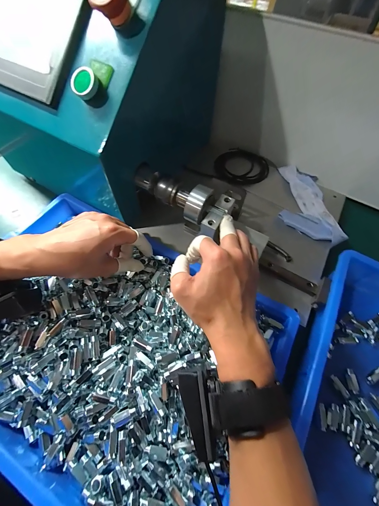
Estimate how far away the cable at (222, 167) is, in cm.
45.4
